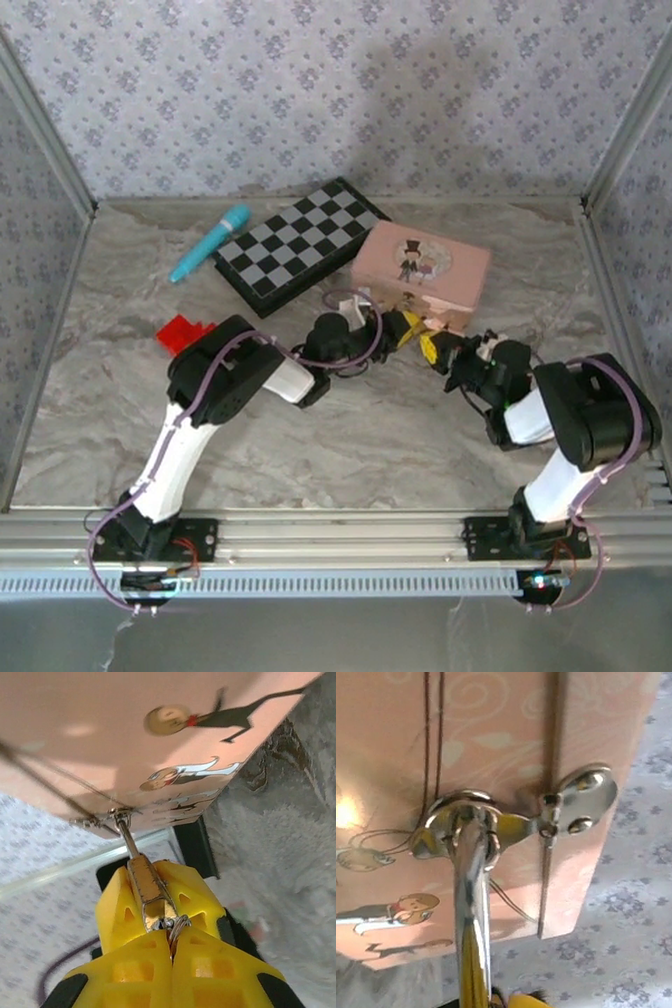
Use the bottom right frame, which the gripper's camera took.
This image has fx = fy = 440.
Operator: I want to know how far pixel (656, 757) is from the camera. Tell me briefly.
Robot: About 0.583 metres.
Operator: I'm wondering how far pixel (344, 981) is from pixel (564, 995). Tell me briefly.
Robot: It's about 0.401 metres.
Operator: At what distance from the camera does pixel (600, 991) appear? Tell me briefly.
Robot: 0.563 metres from the camera.
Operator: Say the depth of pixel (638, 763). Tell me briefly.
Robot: Roughly 0.583 metres from the viewpoint.
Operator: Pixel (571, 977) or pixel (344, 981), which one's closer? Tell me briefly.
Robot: I'd say pixel (344, 981).
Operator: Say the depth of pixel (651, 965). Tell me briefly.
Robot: About 0.565 metres from the camera.
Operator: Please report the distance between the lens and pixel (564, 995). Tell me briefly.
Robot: The depth is 0.564 metres.
